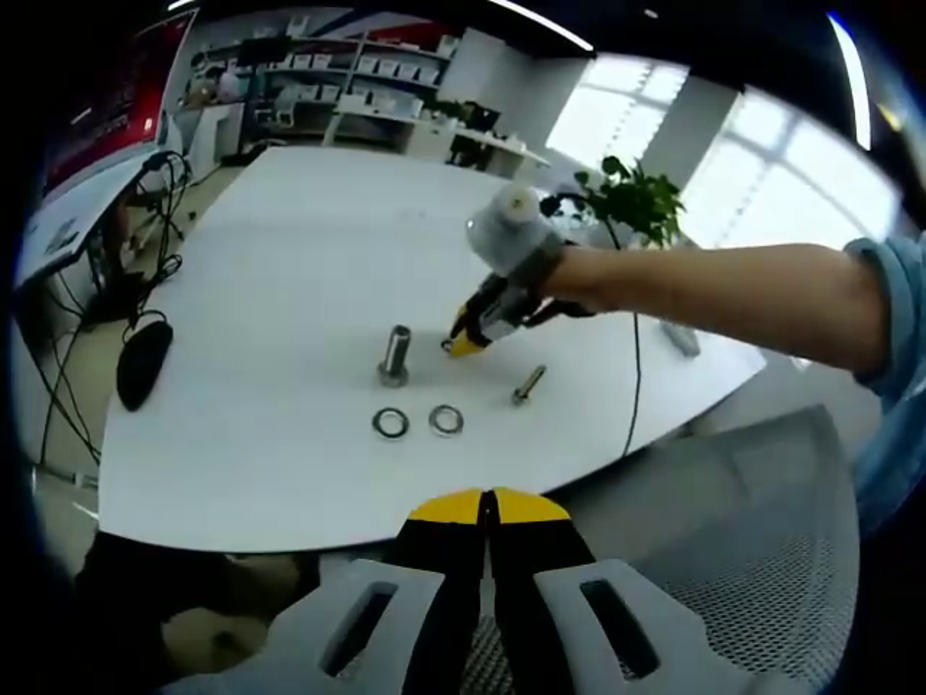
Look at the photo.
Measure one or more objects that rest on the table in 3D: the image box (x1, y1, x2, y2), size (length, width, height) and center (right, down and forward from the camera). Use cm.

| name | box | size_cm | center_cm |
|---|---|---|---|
| small metal bolt | [378, 326, 411, 388] | [3.1, 1.8, 6.6] | [-6.6, 1.2, 29.8] |

